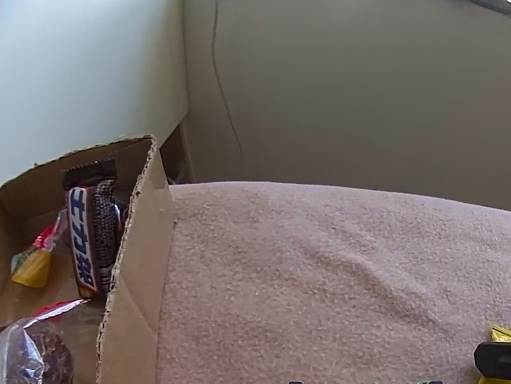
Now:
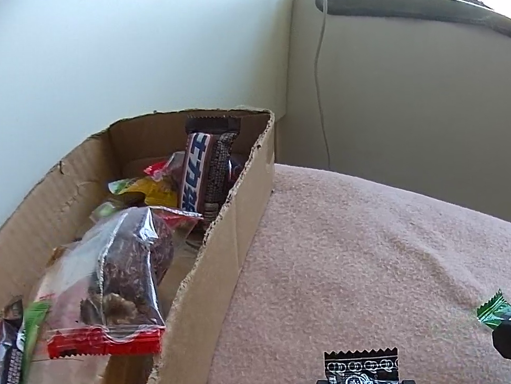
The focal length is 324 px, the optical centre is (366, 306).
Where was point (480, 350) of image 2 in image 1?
[433, 367]
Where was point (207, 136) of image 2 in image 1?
[83, 191]
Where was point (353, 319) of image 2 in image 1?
[287, 366]
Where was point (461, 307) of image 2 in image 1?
[405, 320]
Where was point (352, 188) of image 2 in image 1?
[261, 198]
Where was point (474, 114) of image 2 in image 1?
[389, 76]
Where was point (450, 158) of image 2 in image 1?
[368, 125]
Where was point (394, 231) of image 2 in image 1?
[315, 243]
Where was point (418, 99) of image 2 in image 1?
[327, 70]
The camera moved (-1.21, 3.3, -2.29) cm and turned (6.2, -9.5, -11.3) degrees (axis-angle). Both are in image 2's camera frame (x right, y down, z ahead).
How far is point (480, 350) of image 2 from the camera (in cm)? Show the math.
Match in image 1: (433, 367)
Lens distortion: too large to triangulate
Depth by eye: about 17.7 cm
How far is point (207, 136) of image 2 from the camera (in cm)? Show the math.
Match in image 1: (83, 191)
Lens distortion: too large to triangulate
Depth by eye: about 15.6 cm
